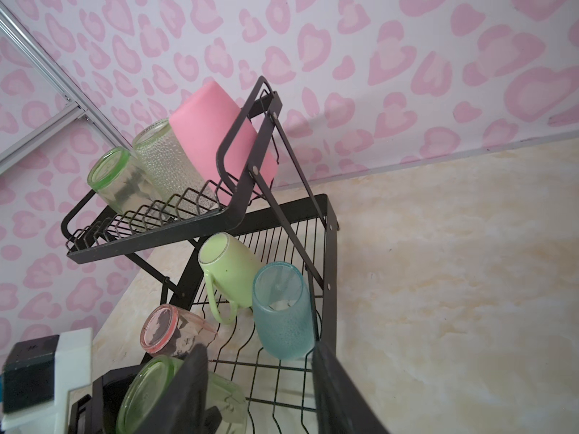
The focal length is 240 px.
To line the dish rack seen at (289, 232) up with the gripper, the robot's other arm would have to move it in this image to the left.
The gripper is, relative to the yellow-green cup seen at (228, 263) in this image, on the right.
